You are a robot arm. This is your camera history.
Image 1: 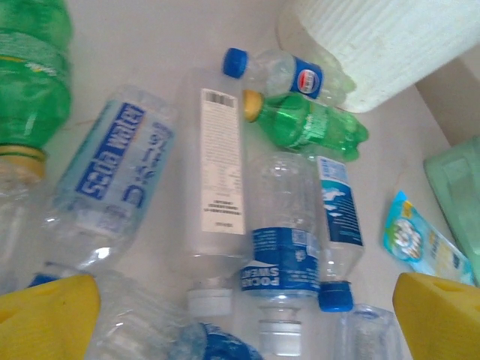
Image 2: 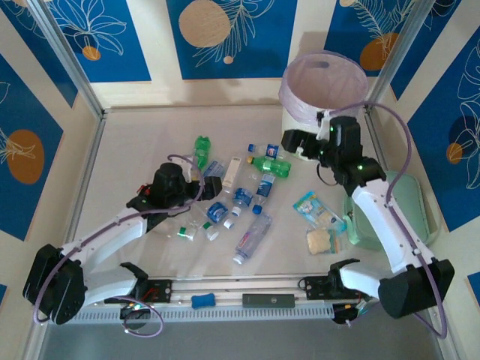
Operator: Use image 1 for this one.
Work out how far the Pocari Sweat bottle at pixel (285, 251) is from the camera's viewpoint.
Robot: ~8.6 inches
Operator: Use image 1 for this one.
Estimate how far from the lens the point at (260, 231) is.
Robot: ~9.1 inches
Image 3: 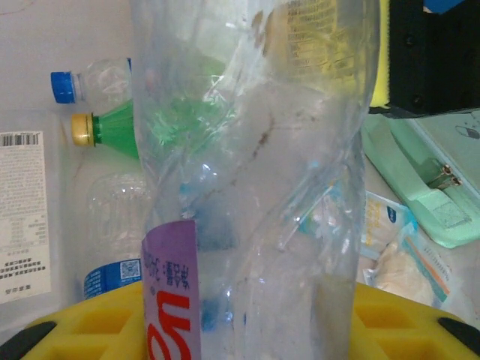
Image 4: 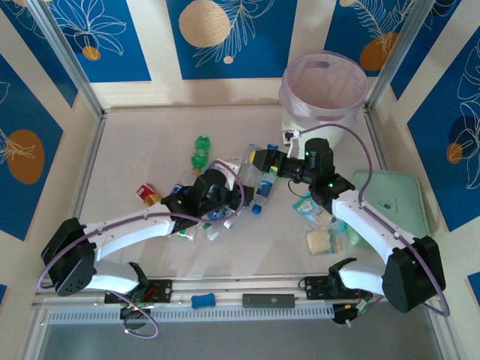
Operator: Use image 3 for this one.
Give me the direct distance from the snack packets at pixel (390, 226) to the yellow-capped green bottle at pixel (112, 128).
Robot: ~13.2 inches
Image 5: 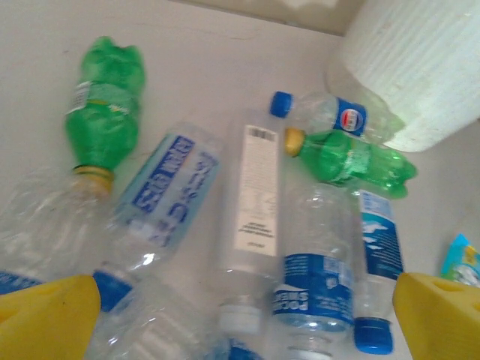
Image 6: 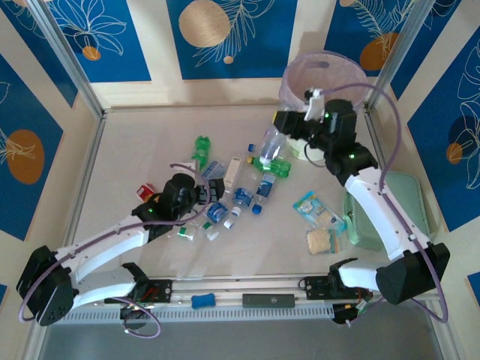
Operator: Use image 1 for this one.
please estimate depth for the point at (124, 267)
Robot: ~8.6 inches
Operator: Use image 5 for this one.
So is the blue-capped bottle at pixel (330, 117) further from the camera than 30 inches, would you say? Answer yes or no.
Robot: no
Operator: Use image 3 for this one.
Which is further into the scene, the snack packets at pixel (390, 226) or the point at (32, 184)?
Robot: the snack packets at pixel (390, 226)
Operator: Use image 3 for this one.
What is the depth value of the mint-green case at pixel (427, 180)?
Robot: ~14.3 inches
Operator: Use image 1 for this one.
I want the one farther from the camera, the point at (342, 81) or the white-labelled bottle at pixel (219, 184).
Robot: the point at (342, 81)
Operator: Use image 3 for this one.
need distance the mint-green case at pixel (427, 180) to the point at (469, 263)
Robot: ~5.2 inches
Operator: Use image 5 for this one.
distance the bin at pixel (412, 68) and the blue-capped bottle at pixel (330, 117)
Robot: ~4.5 inches
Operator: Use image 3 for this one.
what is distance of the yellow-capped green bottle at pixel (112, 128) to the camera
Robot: ~10.7 inches
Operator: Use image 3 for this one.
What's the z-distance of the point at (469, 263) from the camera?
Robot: ~15.2 inches
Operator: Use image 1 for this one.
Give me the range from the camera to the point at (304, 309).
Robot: ~10.9 inches
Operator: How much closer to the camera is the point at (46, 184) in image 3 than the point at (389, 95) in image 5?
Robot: 6.8 inches
